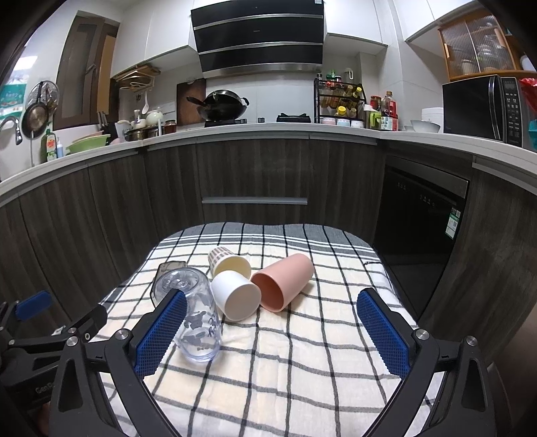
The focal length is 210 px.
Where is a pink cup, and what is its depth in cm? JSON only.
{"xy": [282, 282], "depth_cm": 30.4}
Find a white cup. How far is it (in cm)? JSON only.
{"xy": [237, 296], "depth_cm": 29.0}
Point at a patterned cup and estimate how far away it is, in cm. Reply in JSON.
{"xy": [226, 262], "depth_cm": 35.4}
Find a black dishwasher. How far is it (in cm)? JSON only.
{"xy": [419, 228], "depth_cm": 62.1}
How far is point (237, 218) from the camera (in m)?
1.15
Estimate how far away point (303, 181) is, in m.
1.03
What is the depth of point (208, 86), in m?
1.30
